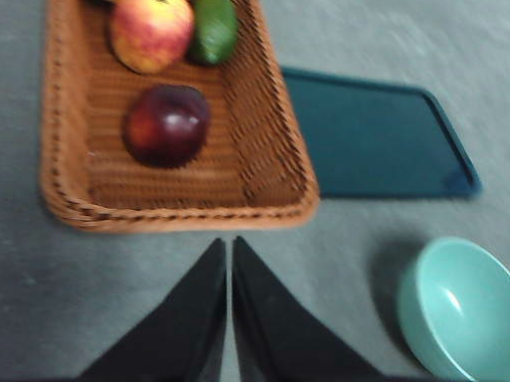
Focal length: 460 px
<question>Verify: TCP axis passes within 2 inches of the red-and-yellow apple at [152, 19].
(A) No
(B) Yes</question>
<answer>(A)</answer>
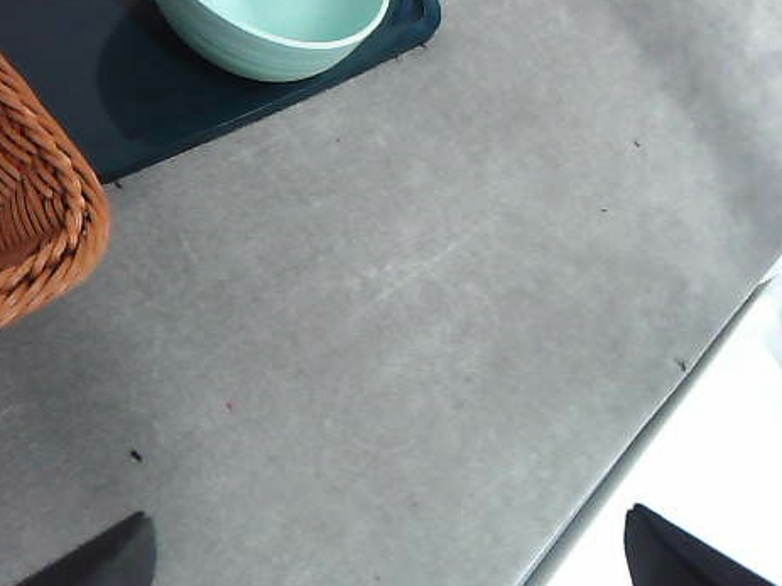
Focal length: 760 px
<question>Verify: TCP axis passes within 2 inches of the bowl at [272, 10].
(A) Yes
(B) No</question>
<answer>(B)</answer>
